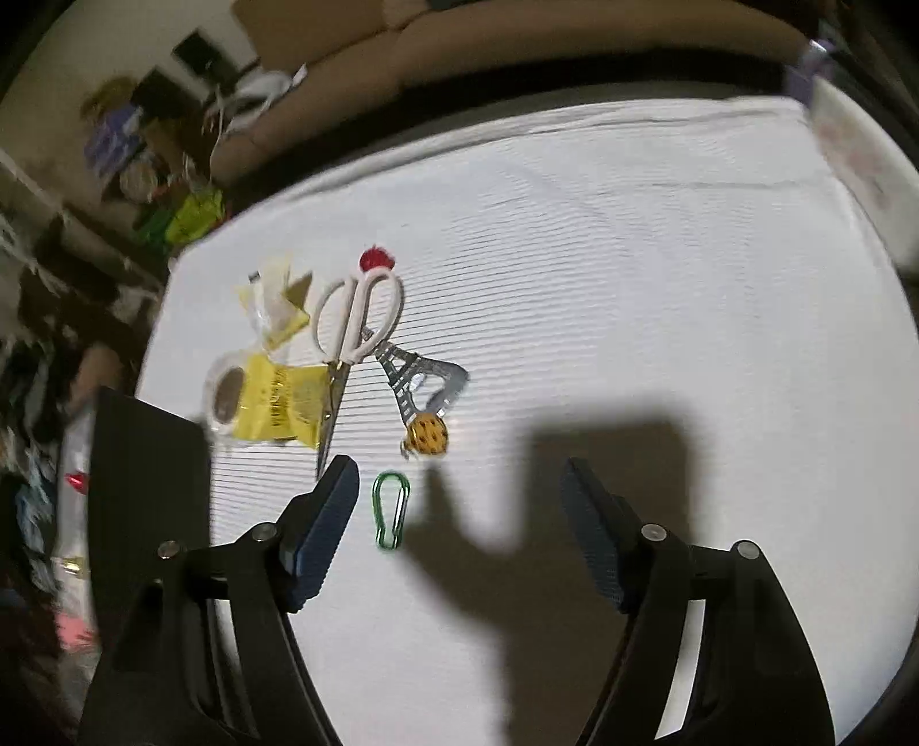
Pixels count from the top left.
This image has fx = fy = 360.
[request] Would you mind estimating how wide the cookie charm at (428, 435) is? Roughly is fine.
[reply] 1 in
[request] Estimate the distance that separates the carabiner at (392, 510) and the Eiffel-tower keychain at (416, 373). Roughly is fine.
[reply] 3 in
